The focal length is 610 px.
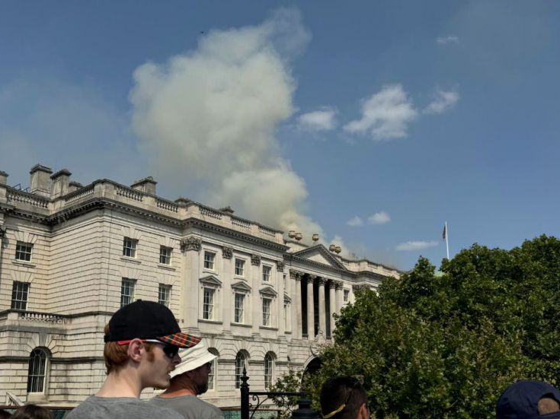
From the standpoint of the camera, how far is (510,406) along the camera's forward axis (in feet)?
11.5

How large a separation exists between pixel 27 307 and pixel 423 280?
2610cm

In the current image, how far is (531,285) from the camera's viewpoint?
114 ft

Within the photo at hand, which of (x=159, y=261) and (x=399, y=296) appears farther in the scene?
(x=159, y=261)

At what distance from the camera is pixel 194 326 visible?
43.6 metres

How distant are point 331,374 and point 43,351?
801 inches

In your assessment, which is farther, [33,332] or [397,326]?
[33,332]

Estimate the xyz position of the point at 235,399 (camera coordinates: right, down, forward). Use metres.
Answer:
(-3.34, 14.38, 45.95)

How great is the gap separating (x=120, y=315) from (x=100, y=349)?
37.4 m

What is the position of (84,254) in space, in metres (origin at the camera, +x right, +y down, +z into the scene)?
(-13.15, 3.02, 40.70)

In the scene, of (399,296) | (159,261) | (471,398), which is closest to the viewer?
(471,398)

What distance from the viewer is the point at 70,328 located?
39.7 metres

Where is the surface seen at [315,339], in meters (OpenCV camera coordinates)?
(3.36, 12.50, 58.53)

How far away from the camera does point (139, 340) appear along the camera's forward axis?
3.41m

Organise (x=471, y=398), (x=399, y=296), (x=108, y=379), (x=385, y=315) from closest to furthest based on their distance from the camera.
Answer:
(x=108, y=379) → (x=471, y=398) → (x=385, y=315) → (x=399, y=296)

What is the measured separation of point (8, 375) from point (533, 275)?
3112 centimetres

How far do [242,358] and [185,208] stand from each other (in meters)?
12.8

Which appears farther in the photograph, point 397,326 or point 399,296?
point 399,296

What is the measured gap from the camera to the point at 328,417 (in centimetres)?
561

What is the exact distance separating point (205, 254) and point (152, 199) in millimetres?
5857

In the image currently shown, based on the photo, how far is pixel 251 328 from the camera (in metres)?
49.0

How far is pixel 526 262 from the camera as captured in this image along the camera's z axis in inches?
1404

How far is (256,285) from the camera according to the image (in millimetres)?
50100
